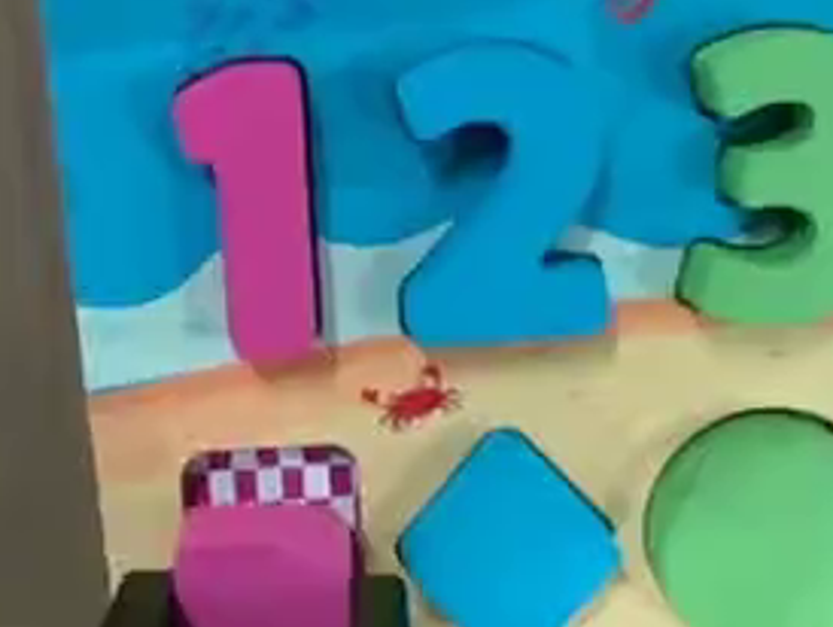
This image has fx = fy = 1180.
> From the camera's perspective, is 'to the right of the pink block at [269, 573]' a wrong description of where the blue square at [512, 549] is?
Options: yes | no
no
> If this photo were rotated a quarter turn clockwise, which part would the green circle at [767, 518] end up in, top or bottom?
Options: bottom | top
bottom
> Seen from behind a backlit sign showing this photo, does the pink block at [269, 573] appear to the left or right of the green circle?
Options: right | left
right
